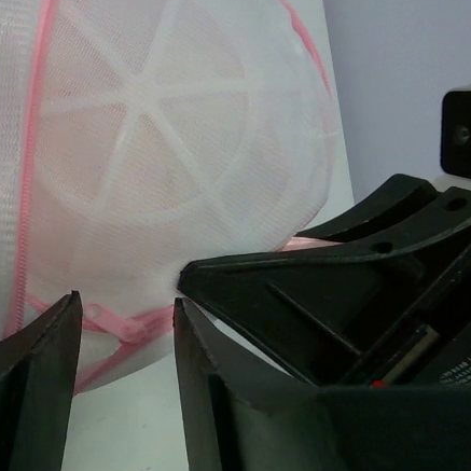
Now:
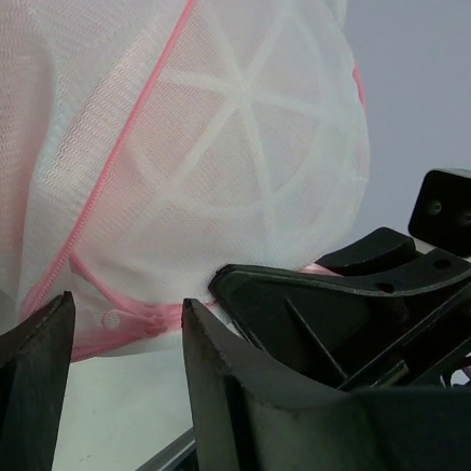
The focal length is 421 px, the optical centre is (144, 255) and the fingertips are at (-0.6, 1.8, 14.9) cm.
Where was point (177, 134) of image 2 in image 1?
[85, 157]
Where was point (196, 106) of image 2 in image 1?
[96, 125]
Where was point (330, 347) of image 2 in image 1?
[340, 323]
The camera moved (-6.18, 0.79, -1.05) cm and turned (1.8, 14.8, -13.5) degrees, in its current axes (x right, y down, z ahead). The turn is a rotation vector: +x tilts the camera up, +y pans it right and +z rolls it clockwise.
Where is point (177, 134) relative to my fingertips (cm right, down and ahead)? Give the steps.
Match in image 1: (85, 157)
Lens distortion: small
With the camera's turn undone = (85, 157) rotated by (-1.8, -14.8, 13.5) degrees = (-5, 140)
Parallax in x = -5 − 177 = -182 px
Pixels from centre = -5 − 144 = -149 px
Depth = (focal length × move right − pixels from centre × move ahead) ÷ parallax = (421 × (-6.18) − (-149) × (-1.05)) ÷ (-182) = (-2601.78 − 156.45) ÷ (-182) = -2758.23 ÷ (-182) = 15.2 cm
Right of the camera = (x − centre x) × depth ÷ focal length = (177 − 144) × 15.2 ÷ 421 = 1.2 cm
Down from the camera = (y − centre y) × depth ÷ focal length = (134 − 255) × 15.2 ÷ 421 = -4.4 cm
Offset = (right, down, depth) − fingertips = (1.2, -4.4, 15.2) − (-0.6, 1.8, 14.9) = (1.8, -6.2, 0.3) cm
Between the fingers? no
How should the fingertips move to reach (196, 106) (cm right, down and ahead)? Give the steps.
Match in image 1: (96, 125)
Lens distortion: small
With the camera's turn undone = (96, 125) rotated by (-1.8, -14.8, 13.5) degrees = (15, 111)
Parallax in x = 15 − 196 = -181 px
Pixels from centre = 15 − 144 = -129 px
Depth = (focal length × move right − pixels from centre × move ahead) ÷ parallax = (421 × (-6.18) − (-129) × (-1.05)) ÷ (-181) = (-2601.78 − 135.45) ÷ (-181) = -2737.23 ÷ (-181) = 15.1 cm
Right of the camera = (x − centre x) × depth ÷ focal length = (196 − 144) × 15.1 ÷ 421 = 1.9 cm
Down from the camera = (y − centre y) × depth ÷ focal length = (106 − 255) × 15.1 ÷ 421 = -5.3 cm
Offset = (right, down, depth) − fingertips = (1.9, -5.3, 15.1) − (-0.6, 1.8, 14.9) = (2.5, -7.1, 0.2) cm
Between the fingers? no
